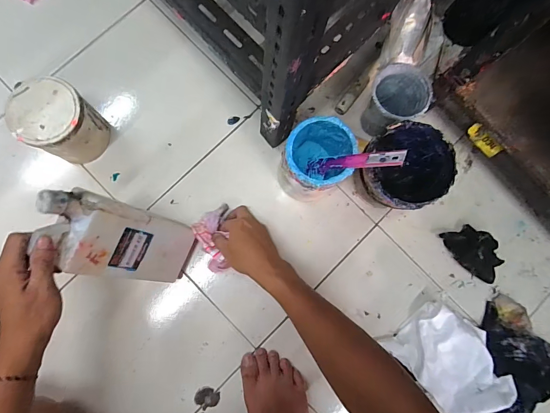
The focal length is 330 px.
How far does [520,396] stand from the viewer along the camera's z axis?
52.9 centimetres

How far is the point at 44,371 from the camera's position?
0.505 metres

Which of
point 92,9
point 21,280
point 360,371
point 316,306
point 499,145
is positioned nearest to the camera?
point 21,280

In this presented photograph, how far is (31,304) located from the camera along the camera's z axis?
12.97 inches

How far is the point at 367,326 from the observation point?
0.571m

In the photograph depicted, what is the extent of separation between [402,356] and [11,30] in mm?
895

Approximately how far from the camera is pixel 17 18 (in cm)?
59.4

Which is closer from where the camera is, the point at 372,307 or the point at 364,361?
the point at 364,361

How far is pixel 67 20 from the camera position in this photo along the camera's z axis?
0.614 metres

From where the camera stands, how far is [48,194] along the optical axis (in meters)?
0.346

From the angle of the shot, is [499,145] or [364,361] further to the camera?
[499,145]

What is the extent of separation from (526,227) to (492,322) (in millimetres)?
185

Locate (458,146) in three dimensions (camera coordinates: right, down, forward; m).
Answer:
(0.343, -0.113, 0.640)

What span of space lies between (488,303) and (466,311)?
0.134ft

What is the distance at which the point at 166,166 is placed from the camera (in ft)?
1.916

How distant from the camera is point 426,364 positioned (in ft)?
1.794

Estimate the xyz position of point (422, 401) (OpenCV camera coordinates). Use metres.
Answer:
(0.154, 0.203, 0.353)

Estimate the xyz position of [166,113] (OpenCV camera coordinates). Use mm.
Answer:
(-194, -166, 586)

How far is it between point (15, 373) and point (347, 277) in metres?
0.467

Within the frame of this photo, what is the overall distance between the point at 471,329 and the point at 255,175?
44.4cm

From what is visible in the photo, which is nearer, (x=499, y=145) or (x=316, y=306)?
(x=316, y=306)

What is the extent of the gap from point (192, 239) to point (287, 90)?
0.915 ft

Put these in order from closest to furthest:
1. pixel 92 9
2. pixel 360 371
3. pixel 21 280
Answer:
pixel 21 280, pixel 360 371, pixel 92 9
